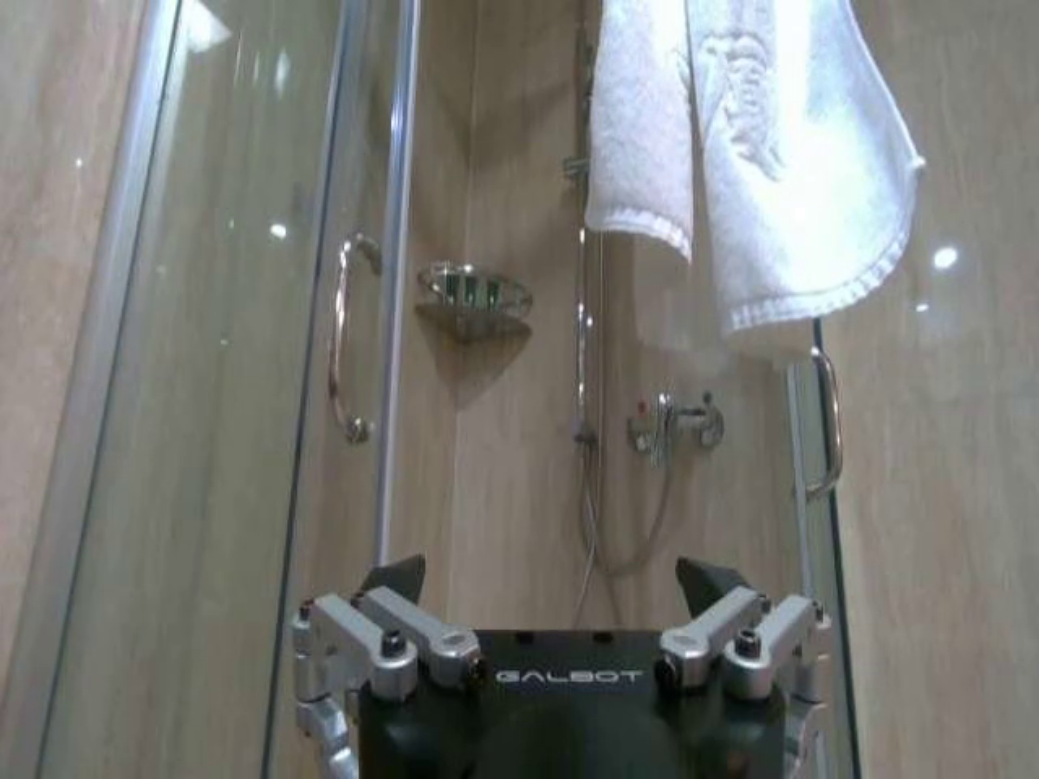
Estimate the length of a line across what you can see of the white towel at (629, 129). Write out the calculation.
Actual span ≈ 8.9 cm
Endpoints: (591, 129), (690, 129)
Span in the image = 690 - 591 = 99 px
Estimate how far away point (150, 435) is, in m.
0.57
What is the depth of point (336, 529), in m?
0.45
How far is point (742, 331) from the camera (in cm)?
42.2
